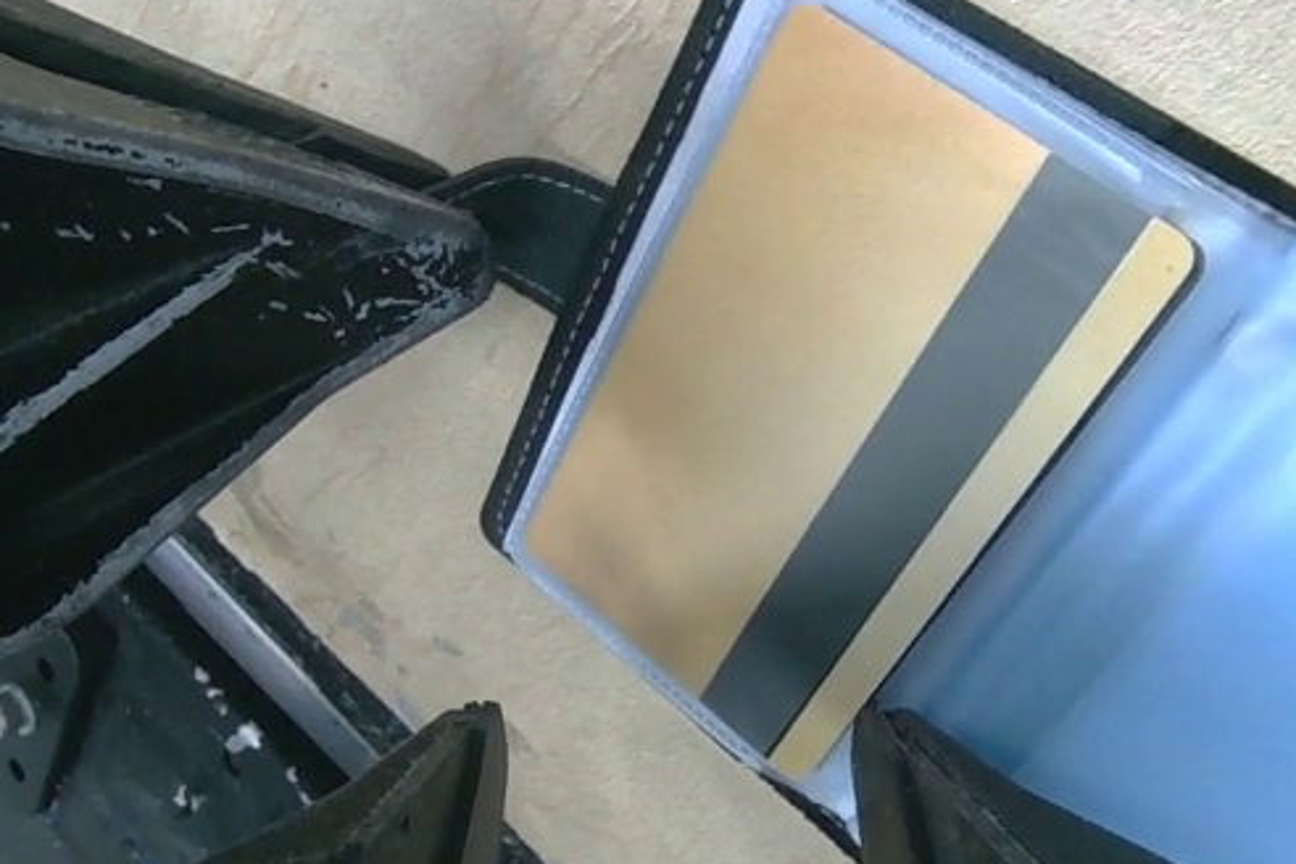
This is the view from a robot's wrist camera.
Measured side to side, is the gold card larger than 0.1 m? Answer yes or no.
Answer:
no
